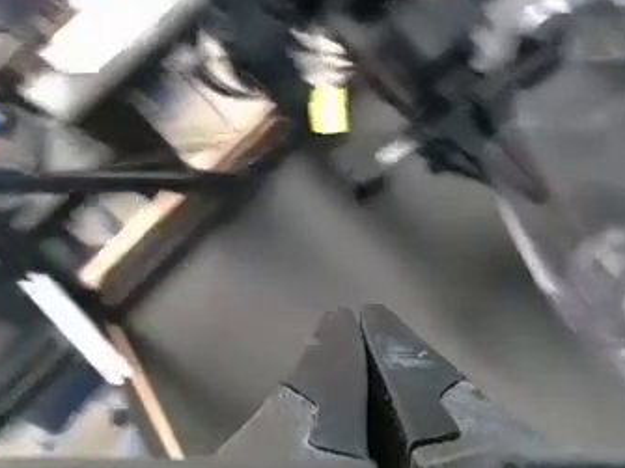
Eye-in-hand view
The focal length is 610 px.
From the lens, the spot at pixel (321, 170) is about 26.3 in away.
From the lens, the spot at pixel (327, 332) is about 3.7 in away.
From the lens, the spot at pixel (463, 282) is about 17.5 in away.
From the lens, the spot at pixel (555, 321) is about 15.0 in away.
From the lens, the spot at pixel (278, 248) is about 24.1 in away.
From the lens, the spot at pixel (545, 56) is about 16.2 in away.
